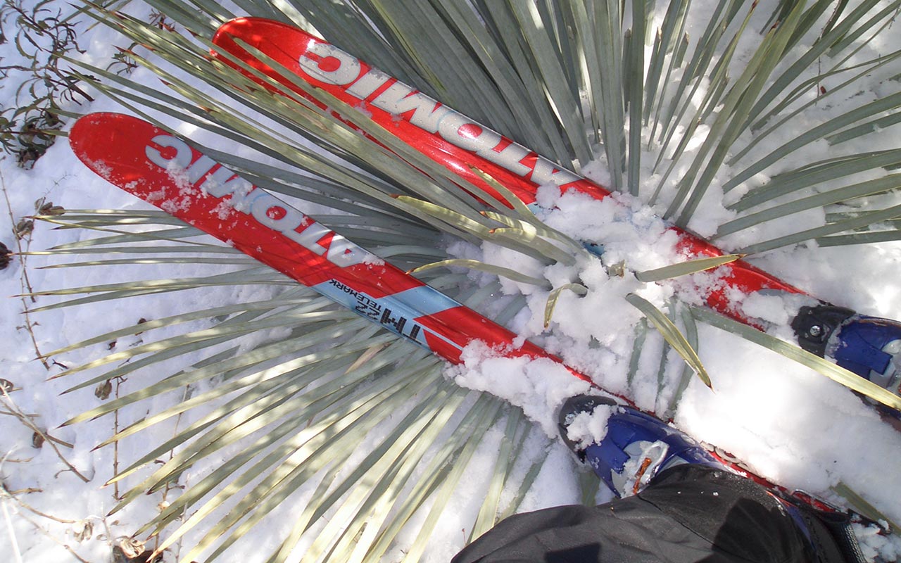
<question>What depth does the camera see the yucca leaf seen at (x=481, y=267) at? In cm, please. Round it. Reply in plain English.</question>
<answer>The estimated depth of the yucca leaf seen at (x=481, y=267) from the camera is 72 centimetres.</answer>
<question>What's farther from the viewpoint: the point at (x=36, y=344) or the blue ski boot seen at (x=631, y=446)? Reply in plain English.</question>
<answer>Seen from the camera, of the point at (x=36, y=344) and the blue ski boot seen at (x=631, y=446) the further one is the point at (x=36, y=344).</answer>
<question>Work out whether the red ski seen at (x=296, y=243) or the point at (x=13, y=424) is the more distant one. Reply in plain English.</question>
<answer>Between the red ski seen at (x=296, y=243) and the point at (x=13, y=424), the object deeper in the scene is the point at (x=13, y=424).</answer>
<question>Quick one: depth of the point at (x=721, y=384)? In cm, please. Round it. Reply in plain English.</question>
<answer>From where the picture was taken, the point at (x=721, y=384) is about 88 centimetres away.</answer>
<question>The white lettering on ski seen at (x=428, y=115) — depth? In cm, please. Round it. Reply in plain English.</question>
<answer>The depth of the white lettering on ski seen at (x=428, y=115) is 91 centimetres.</answer>
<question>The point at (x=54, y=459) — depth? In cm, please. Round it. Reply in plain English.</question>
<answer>The point at (x=54, y=459) lies at roughly 105 centimetres from the camera.</answer>
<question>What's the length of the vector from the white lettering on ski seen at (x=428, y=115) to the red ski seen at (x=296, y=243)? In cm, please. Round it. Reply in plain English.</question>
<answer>The Euclidean distance from the white lettering on ski seen at (x=428, y=115) to the red ski seen at (x=296, y=243) measures 24 centimetres.</answer>
